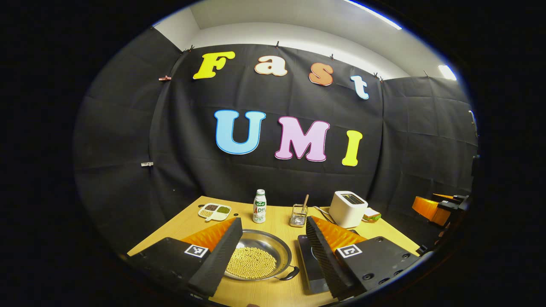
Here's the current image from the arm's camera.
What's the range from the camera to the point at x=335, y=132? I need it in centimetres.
87.3

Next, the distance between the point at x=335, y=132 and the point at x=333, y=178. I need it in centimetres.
36.8

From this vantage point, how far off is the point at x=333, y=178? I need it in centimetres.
89.8

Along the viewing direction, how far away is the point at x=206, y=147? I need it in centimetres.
81.1

